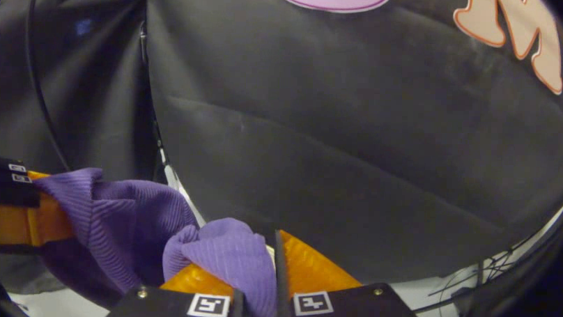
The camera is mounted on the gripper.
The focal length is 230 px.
1. Need depth of the spot at 231,31 from the camera. Answer in m.
0.416 m
2. Need depth of the spot at 368,39 from the camera. Answer in m.
0.327 m
3. Need depth of the spot at 239,16 from the camera. Answer in m.
0.389 m
